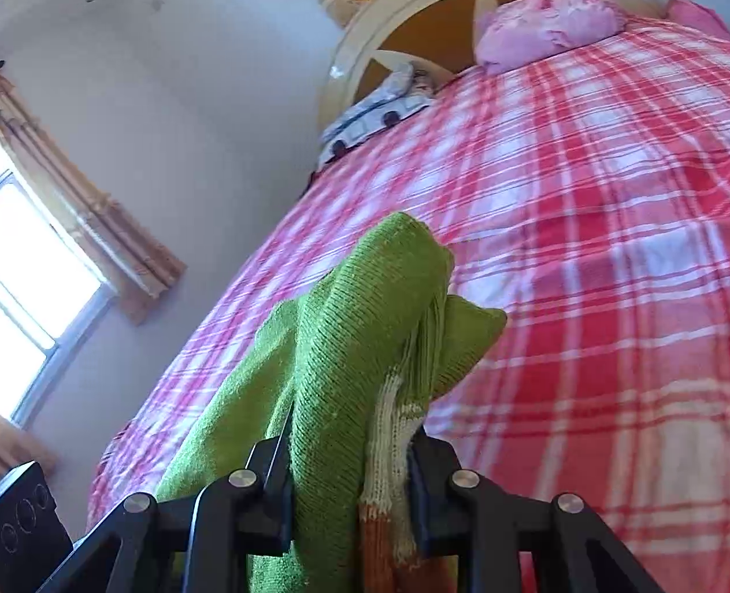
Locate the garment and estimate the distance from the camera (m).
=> x=346, y=359, 0.09 m
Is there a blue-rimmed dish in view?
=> no
